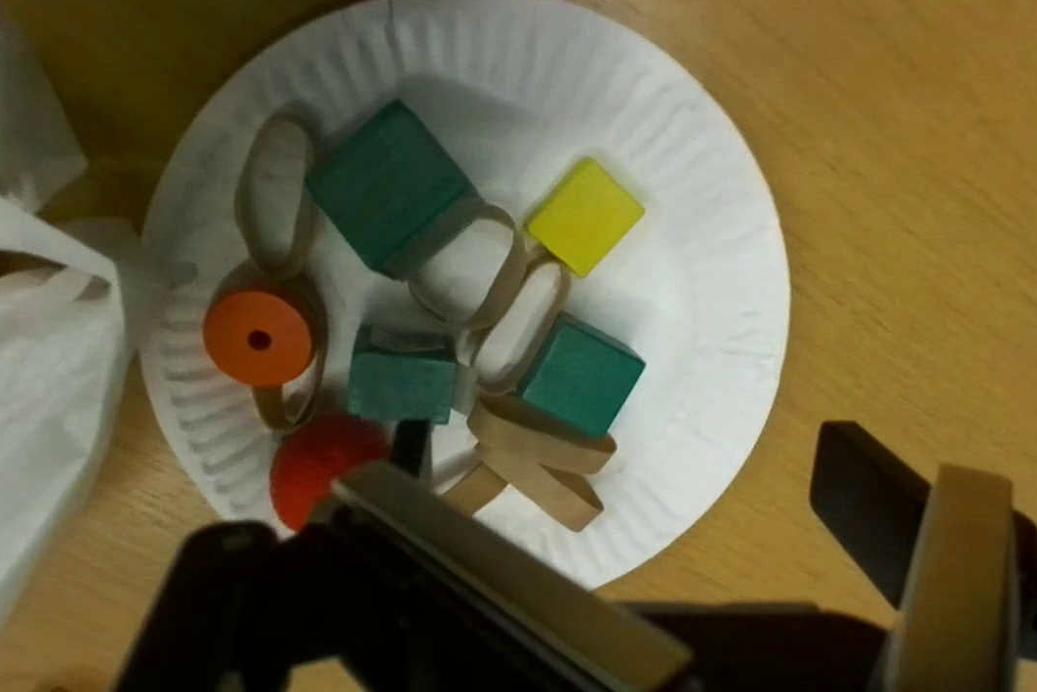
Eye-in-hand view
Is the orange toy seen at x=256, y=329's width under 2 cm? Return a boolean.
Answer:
false
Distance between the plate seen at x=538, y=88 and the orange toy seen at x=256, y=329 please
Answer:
About 12.2 cm, straight-line.
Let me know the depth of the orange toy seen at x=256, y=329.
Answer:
I'd estimate 23.2 cm.
